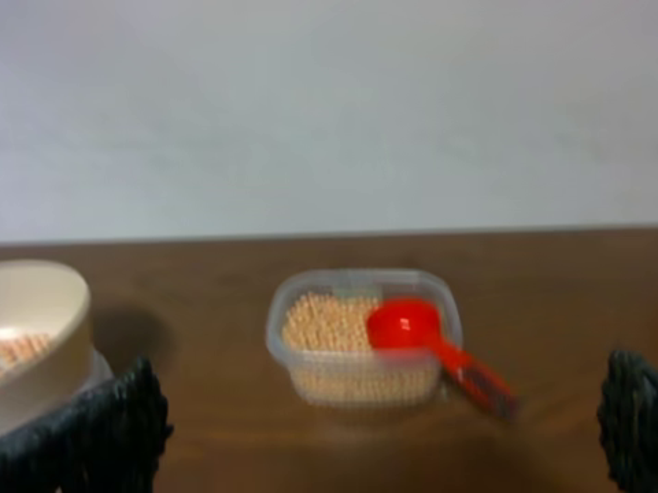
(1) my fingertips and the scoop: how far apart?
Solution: Close to 28.6cm.
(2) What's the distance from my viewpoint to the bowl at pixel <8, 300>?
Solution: 37.9cm.
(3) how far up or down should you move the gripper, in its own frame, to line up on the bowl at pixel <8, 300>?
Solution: It's 13.0cm down in the gripper's frame.
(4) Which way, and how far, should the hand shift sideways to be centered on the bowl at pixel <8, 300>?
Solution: Something like 31.6cm left.
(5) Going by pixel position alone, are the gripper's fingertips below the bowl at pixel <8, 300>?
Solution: Yes.
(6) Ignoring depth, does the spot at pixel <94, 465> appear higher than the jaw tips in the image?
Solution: No.
